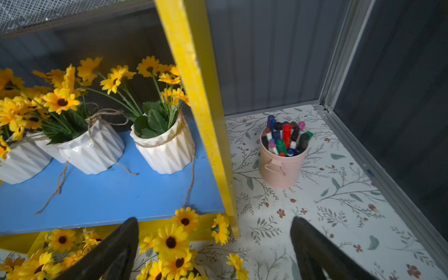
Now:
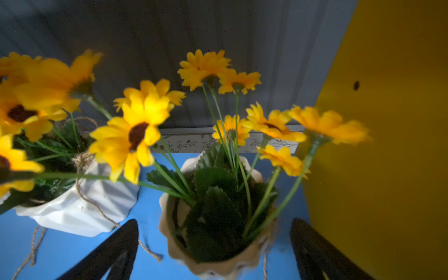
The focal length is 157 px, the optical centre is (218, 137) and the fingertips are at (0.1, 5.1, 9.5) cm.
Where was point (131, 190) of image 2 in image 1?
[119, 145]
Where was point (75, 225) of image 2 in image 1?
[87, 159]
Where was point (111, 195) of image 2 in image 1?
[107, 142]
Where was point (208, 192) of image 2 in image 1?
[149, 111]
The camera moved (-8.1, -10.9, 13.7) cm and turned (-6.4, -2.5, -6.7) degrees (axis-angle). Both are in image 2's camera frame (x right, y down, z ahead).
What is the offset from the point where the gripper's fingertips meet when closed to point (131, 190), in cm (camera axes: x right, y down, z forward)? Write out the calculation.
Same point in image 1: (119, 145)
Lens distortion: small
Without the rotation = (119, 145) rotated by (6.4, 2.5, 6.7) degrees = (129, 117)
Shift in y = 117 − 190 = -73 px
Pixels from centre = 117 − 137 = -20 px
Depth = (focal length × move down − pixels from centre × move ahead) / shift = (157 × (-10.9) − (-20) × 13.7) / (-73) = (-1711.3 − (-274)) / (-73) = -1437.3 / (-73) = 19.7 cm
Right of the camera ≈ -10.9 cm
Down from the camera ≈ 6.2 cm
From the fingertips = (right, down, depth) − fingertips = (-10.9, 6.2, 19.7) − (0.1, 5.1, 9.5) = (-11.0, 1.1, 10.2) cm
Between the fingers? no
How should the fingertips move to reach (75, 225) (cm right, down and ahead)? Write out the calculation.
Same point in image 1: (87, 159)
Lens distortion: small
Without the rotation = (87, 159) rotated by (6.4, 2.5, 6.7) degrees = (98, 127)
Shift in y = 127 − 225 = -98 px
Pixels from centre = 127 − 137 = -10 px
Depth = (focal length × move down − pixels from centre × move ahead) / shift = (157 × (-10.9) − (-10) × 13.7) / (-98) = (-1711.3 − (-137)) / (-98) = -1574.3 / (-98) = 16.1 cm
Right of the camera ≈ -14.7 cm
Down from the camera ≈ 8.5 cm
From the fingertips = (right, down, depth) − fingertips = (-14.7, 8.5, 16.1) − (0.1, 5.1, 9.5) = (-14.8, 3.4, 6.6) cm
Between the fingers? no
